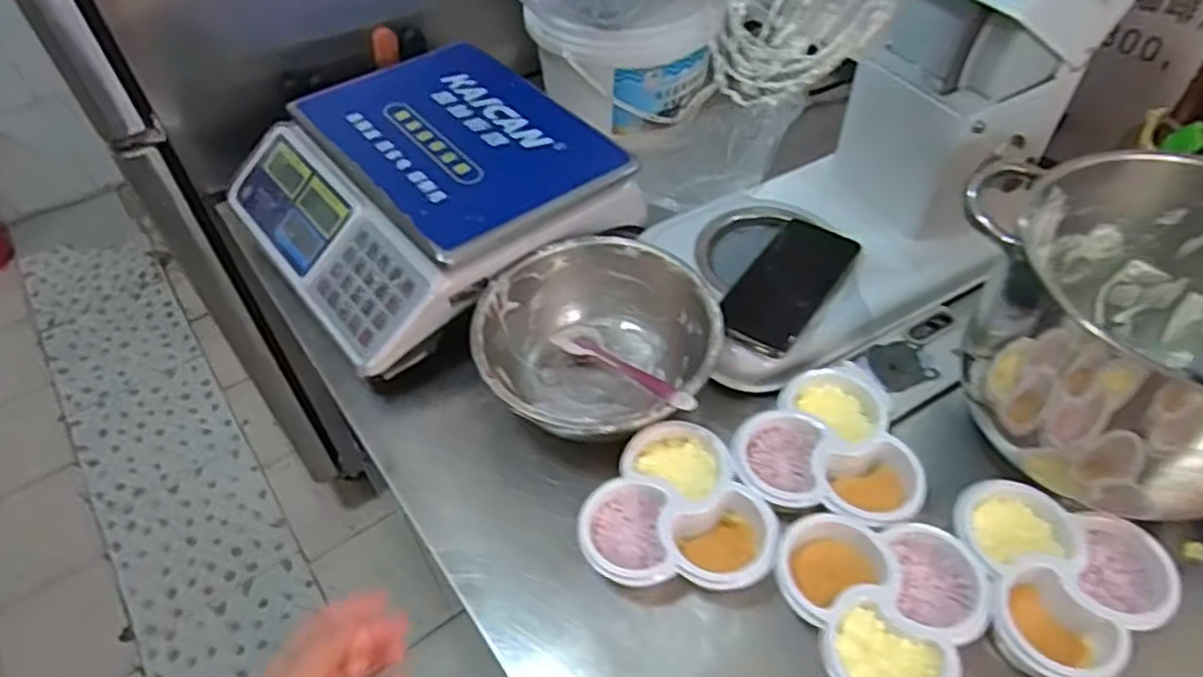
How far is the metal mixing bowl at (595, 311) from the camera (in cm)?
67.0
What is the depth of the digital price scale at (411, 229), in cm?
75.1
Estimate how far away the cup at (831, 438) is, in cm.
61.6
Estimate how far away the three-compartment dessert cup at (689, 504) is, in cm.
58.5
